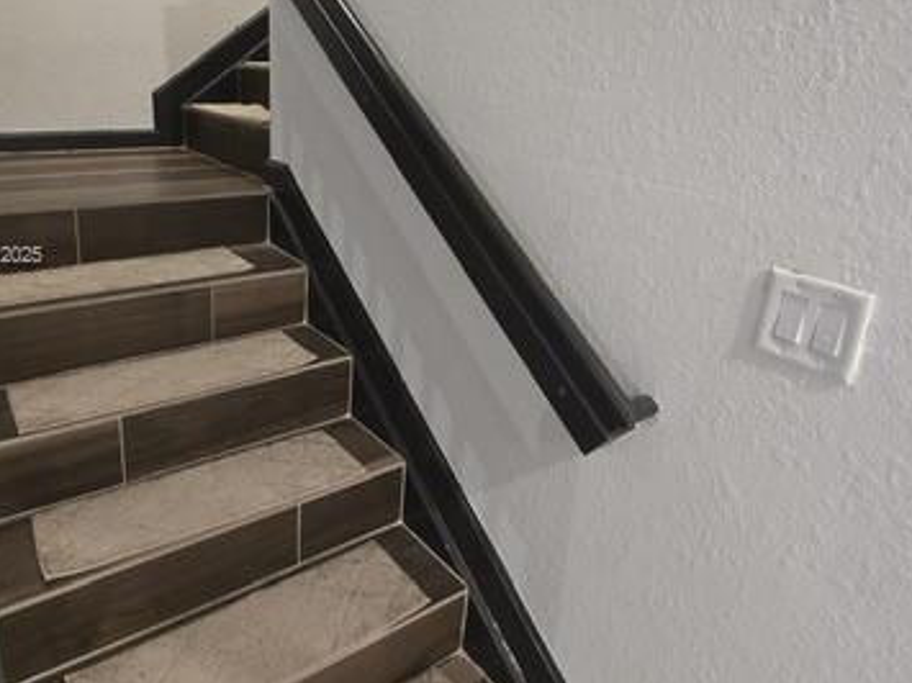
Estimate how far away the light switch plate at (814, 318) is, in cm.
83.0
